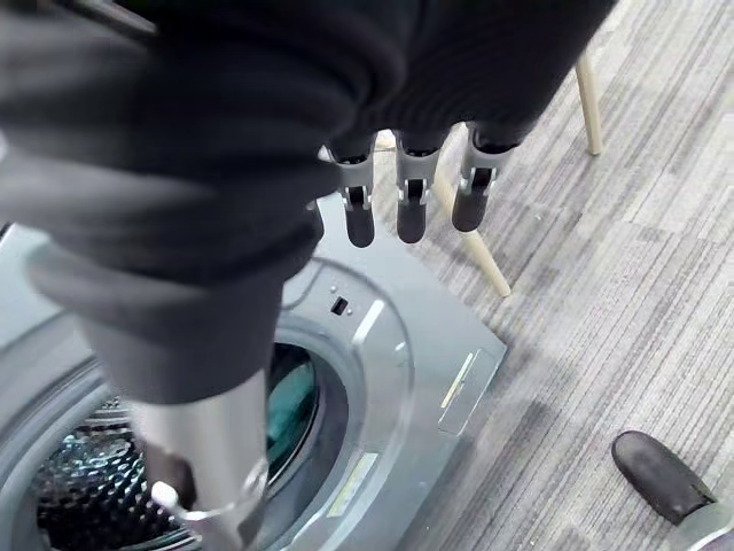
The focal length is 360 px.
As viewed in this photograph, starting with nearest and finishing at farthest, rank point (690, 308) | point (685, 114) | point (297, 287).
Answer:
point (297, 287), point (690, 308), point (685, 114)

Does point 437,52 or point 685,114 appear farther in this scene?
point 685,114

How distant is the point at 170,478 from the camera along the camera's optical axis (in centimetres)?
7.2

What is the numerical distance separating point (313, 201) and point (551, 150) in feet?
2.652

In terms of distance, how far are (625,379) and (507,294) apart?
20.7 centimetres

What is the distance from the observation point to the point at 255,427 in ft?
0.250

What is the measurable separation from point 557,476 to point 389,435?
0.876 ft

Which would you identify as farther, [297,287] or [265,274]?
[297,287]

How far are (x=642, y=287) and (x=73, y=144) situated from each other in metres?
0.675

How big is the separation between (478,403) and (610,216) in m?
0.378

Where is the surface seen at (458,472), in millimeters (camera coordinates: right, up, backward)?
(170, -280, -568)

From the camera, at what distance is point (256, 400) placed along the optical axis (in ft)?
0.243

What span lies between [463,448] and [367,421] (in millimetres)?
274

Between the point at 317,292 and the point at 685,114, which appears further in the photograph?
the point at 685,114

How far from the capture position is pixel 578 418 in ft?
1.677

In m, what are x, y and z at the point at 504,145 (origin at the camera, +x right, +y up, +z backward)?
(0.049, 0.046, -0.114)

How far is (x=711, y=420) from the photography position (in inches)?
17.21

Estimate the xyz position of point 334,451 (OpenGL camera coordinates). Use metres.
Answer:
(-0.016, -0.168, -0.385)

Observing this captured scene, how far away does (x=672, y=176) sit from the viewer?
57.0 cm

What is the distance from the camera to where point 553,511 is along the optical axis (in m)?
0.486

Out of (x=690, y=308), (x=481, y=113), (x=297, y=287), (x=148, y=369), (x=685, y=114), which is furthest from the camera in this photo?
(x=685, y=114)

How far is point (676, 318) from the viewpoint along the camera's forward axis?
1.634ft

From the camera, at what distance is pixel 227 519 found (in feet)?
0.263
